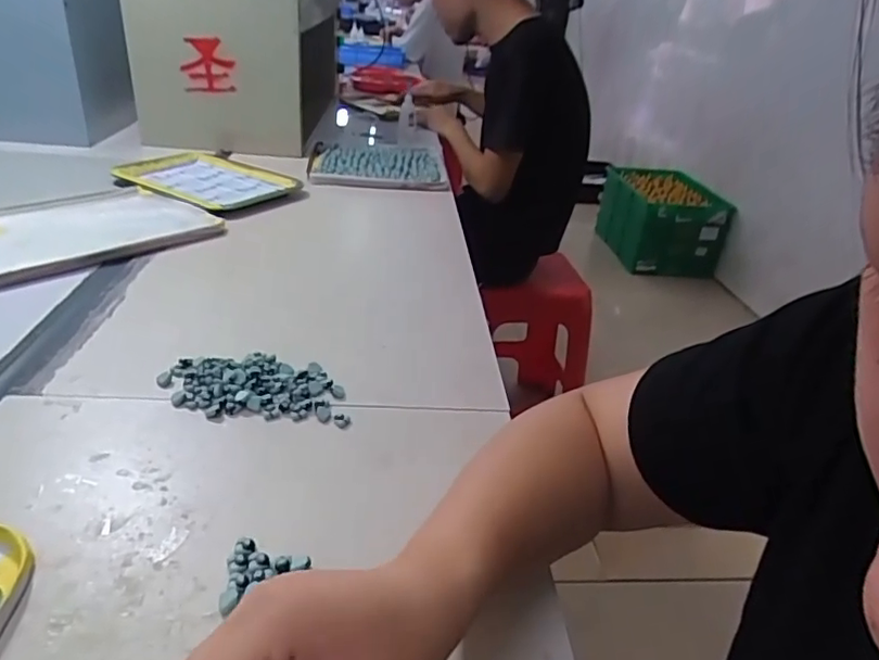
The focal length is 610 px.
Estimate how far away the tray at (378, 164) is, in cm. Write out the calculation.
Edge pixels: (309, 162), (445, 169)
True size: about 25.3 cm
Size in the image = sqrt((445 - 309)^2 + (169 - 162)^2) = 136 px
Depth = focal length * true size / size in the image = 610 * 25.3 / 136 = 113.5 cm
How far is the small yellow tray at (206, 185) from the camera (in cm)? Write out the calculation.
Edge pixels: (112, 169), (301, 187)
True size: about 29.6 cm
Size in the image = sqrt((301 - 112)^2 + (187 - 169)^2) = 190 px
Depth = focal length * true size / size in the image = 610 * 29.6 / 190 = 95.0 cm
